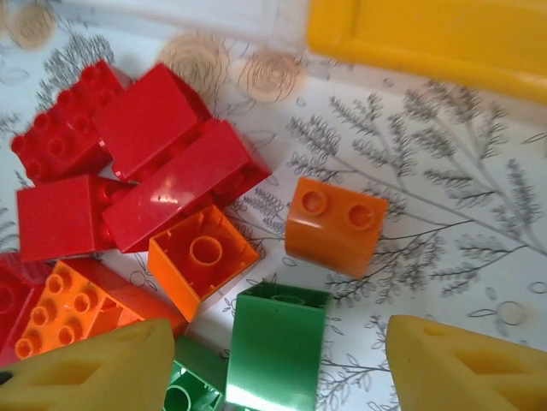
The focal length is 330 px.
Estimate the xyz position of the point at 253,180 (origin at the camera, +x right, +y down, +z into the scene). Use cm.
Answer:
(-1.0, -1.1, 14.2)

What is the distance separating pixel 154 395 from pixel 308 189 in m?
0.073

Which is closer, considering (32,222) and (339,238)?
(339,238)

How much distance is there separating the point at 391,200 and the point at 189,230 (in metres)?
0.085

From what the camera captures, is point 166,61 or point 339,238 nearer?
point 339,238

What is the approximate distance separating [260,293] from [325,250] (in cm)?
3.3

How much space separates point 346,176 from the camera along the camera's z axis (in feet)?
0.467

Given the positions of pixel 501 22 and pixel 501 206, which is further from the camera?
pixel 501 206

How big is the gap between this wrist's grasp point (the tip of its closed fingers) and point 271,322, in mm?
21

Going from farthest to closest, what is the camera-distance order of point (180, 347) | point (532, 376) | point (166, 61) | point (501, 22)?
point (166, 61), point (180, 347), point (501, 22), point (532, 376)

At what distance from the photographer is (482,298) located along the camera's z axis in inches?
5.00

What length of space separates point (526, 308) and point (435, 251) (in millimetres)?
37

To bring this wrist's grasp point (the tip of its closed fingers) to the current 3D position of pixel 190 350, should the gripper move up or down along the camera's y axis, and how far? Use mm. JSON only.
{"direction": "down", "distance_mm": 26}

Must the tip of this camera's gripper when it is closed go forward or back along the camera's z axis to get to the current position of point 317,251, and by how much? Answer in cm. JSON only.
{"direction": "forward", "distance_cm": 2.8}

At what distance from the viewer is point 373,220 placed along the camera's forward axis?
0.355ft

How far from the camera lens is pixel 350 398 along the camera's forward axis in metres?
0.135

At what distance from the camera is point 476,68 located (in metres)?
0.103

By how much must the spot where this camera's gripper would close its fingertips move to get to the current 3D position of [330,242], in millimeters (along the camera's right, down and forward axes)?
(18, -23, 22)

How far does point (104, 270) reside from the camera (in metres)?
0.160

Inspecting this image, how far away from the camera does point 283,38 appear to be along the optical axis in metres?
0.119

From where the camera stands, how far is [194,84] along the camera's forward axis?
0.162m

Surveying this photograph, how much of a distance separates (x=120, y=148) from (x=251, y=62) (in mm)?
72

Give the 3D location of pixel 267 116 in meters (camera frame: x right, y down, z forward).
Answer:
(-0.004, -0.040, 0.152)

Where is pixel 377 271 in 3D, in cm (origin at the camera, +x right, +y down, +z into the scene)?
(4.2, 2.7, 13.7)

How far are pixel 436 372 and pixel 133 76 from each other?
17.9 cm

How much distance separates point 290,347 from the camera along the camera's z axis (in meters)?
0.111

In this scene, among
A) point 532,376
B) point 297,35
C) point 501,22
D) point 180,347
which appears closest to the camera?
point 532,376
